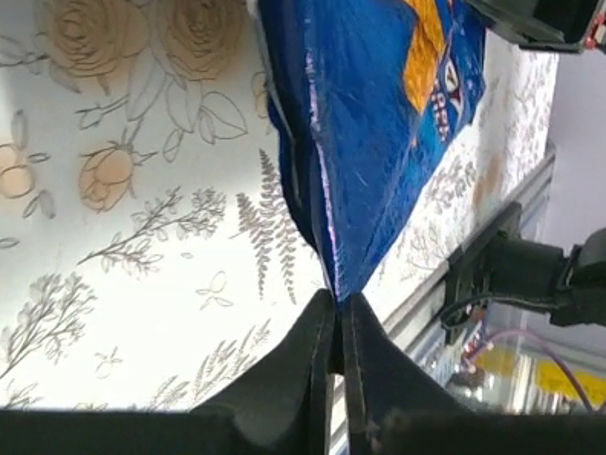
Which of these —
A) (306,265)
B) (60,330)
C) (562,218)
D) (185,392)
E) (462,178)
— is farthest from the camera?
(562,218)

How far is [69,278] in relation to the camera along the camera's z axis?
0.535ft

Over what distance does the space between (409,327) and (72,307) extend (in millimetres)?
281

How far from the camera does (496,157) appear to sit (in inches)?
20.35

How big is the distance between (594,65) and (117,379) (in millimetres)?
714

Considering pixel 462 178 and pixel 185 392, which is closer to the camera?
pixel 185 392

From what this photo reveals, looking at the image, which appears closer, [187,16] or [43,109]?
[43,109]

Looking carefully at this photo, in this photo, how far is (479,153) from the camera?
47.2 cm

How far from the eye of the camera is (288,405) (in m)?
0.08

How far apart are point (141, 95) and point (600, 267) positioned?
40.1 cm

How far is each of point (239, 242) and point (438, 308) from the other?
10.87 inches

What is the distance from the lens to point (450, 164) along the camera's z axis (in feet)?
1.36

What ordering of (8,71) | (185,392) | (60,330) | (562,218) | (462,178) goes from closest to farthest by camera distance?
1. (8,71)
2. (60,330)
3. (185,392)
4. (462,178)
5. (562,218)

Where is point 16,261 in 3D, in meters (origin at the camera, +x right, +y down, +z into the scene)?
(-0.069, 0.008, 0.149)

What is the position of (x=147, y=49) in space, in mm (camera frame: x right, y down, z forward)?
(-43, -49, 169)

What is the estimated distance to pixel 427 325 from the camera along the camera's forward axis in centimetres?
44.5

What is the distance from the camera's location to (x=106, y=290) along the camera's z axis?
17.5 cm

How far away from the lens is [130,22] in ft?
0.53

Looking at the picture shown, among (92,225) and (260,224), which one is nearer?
(92,225)

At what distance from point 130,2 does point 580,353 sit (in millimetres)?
835

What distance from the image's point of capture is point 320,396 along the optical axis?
0.09m

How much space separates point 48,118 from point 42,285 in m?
0.04

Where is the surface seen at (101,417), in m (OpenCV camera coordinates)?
(-0.012, 0.011, 0.035)
